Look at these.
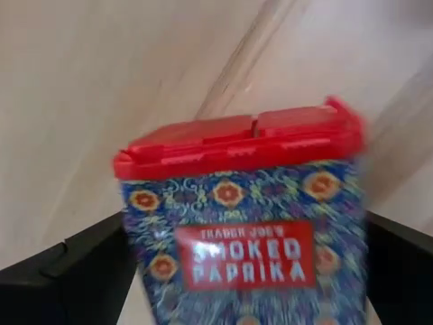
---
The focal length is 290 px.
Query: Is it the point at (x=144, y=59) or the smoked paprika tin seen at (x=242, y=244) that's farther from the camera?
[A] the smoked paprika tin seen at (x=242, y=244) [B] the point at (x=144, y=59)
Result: [B] the point at (x=144, y=59)
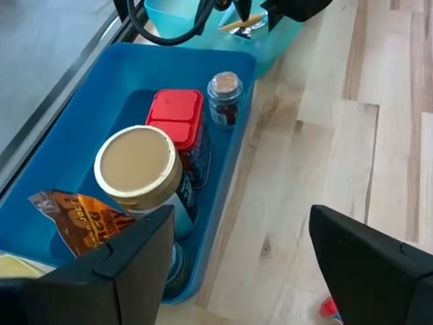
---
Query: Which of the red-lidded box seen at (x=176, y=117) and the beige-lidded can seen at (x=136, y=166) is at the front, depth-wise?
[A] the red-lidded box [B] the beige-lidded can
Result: [B] the beige-lidded can
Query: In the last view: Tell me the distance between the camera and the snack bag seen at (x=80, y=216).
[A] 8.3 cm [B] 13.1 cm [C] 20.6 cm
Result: [C] 20.6 cm
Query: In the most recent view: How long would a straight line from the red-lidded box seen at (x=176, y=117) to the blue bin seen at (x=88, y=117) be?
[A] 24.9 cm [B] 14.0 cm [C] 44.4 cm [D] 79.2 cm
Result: [B] 14.0 cm
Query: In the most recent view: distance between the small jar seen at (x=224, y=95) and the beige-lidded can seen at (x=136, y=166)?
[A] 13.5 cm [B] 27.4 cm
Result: [A] 13.5 cm
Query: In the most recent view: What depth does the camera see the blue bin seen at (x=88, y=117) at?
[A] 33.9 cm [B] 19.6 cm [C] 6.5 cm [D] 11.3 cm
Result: [A] 33.9 cm
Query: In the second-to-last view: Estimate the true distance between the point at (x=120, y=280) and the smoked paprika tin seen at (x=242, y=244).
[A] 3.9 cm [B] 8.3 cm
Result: [A] 3.9 cm
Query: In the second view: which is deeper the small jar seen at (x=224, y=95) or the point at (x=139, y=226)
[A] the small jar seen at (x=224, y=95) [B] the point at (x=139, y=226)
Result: [A] the small jar seen at (x=224, y=95)
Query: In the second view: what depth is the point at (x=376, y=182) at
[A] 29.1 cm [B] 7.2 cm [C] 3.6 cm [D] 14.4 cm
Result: [A] 29.1 cm
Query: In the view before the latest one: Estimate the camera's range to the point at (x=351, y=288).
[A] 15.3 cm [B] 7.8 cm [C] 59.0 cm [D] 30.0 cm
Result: [B] 7.8 cm
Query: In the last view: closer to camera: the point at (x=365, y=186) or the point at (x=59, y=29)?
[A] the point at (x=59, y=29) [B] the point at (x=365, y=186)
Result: [B] the point at (x=365, y=186)
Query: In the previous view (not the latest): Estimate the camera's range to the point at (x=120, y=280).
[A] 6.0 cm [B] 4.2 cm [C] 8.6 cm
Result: [C] 8.6 cm
